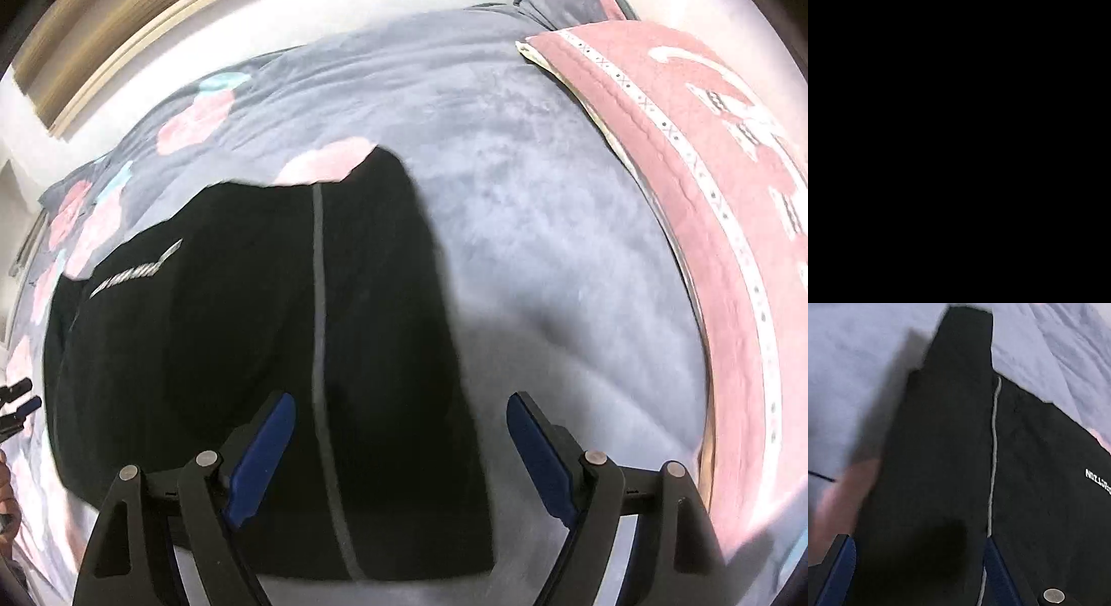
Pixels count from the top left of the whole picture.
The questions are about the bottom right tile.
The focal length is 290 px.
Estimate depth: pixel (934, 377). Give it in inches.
It's roughly 7.6 inches from the lens.
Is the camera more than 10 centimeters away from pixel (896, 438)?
yes
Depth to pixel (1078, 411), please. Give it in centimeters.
Roughly 46.5 centimeters from the viewpoint.
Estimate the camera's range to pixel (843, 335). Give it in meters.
Maybe 0.207 meters.
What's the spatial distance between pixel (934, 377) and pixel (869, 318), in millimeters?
About 99 millimeters.
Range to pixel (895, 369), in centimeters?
Roughly 23.4 centimeters.
